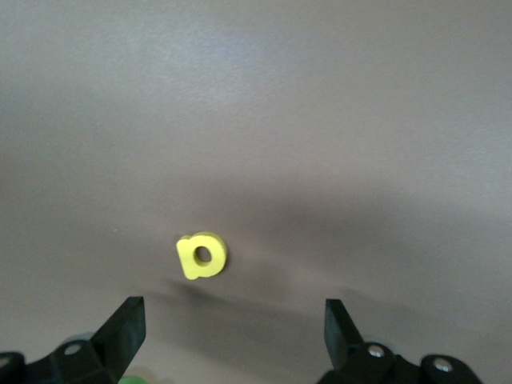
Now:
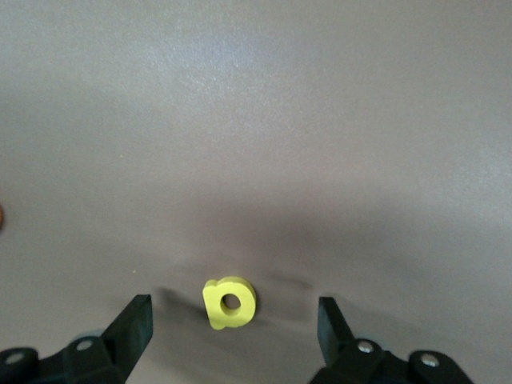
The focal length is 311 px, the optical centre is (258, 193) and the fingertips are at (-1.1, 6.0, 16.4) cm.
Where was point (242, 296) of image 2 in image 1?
[212, 248]
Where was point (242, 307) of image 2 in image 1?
[213, 259]
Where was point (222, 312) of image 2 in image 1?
[194, 263]
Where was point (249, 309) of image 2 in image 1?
[219, 260]
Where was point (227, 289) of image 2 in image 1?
[199, 242]
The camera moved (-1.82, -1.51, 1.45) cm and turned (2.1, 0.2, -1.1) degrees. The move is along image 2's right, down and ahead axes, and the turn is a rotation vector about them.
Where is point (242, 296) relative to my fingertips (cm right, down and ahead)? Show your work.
In image 1: (212, 248)
Lens distortion: small
Without the rotation = (212, 248) rotated by (-2.1, -0.2, 1.1) degrees = (209, 259)
Shift in y = 259 − 296 = -37 px
Pixels from centre = 259 − 193 = 66 px
Depth = (focal length × move down − pixels from centre × move ahead) ÷ shift = (311 × (-1.51) − 66 × 1.45) ÷ (-37) = (-469.61 − 95.7) ÷ (-37) = -565.31 ÷ (-37) = 15.3 cm
Right of the camera = (x − centre x) × depth ÷ focal length = (242 − 258) × 15.3 ÷ 311 = -0.8 cm
Down from the camera = (y − centre y) × depth ÷ focal length = (296 − 193) × 15.3 ÷ 311 = 5.1 cm
Offset = (right, down, depth) − fingertips = (-0.8, 5.1, 15.3) − (-1.1, 6.0, 16.4) = (0.3, -0.9, -1.1) cm
Between the fingers? yes
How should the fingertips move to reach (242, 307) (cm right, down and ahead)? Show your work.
In image 1: (213, 259)
Lens distortion: small
Without the rotation = (213, 259) rotated by (-2.1, -0.2, 1.1) degrees = (210, 270)
Shift in y = 270 − 307 = -37 px
Pixels from centre = 270 − 193 = 77 px
Depth = (focal length × move down − pixels from centre × move ahead) ÷ shift = (311 × (-1.51) − 77 × 1.45) ÷ (-37) = (-469.61 − 111.65) ÷ (-37) = -581.26 ÷ (-37) = 15.7 cm
Right of the camera = (x − centre x) × depth ÷ focal length = (242 − 258) × 15.7 ÷ 311 = -0.8 cm
Down from the camera = (y − centre y) × depth ÷ focal length = (307 − 193) × 15.7 ÷ 311 = 5.8 cm
Offset = (right, down, depth) − fingertips = (-0.8, 5.8, 15.7) − (-1.1, 6.0, 16.4) = (0.3, -0.2, -0.7) cm
Between the fingers? yes
